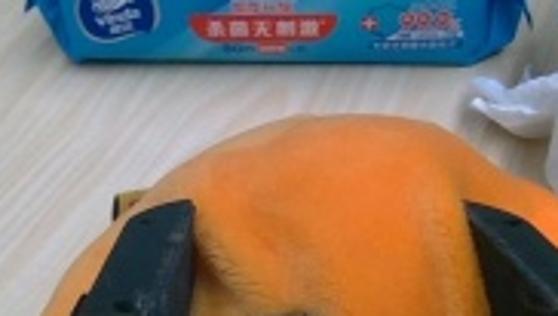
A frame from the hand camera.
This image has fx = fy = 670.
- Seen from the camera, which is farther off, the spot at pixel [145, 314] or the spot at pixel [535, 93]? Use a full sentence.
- From the camera's viewpoint, the farther of the spot at pixel [145, 314] and the spot at pixel [535, 93] is the spot at pixel [535, 93].
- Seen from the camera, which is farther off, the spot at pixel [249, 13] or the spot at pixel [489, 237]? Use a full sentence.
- From the camera's viewpoint, the farther of the spot at pixel [249, 13] and the spot at pixel [489, 237] is the spot at pixel [249, 13].
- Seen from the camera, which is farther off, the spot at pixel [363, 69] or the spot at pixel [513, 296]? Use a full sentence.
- From the camera's viewpoint, the farther of the spot at pixel [363, 69] and the spot at pixel [513, 296] is the spot at pixel [363, 69].
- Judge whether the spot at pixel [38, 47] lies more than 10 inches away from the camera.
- yep
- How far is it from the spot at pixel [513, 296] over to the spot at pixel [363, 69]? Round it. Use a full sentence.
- In the real scene, the spot at pixel [513, 296] and the spot at pixel [363, 69] are separated by 9 inches, point to point.
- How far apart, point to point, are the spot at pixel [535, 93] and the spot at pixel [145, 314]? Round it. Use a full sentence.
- Measured point to point, the spot at pixel [535, 93] and the spot at pixel [145, 314] are 8 inches apart.
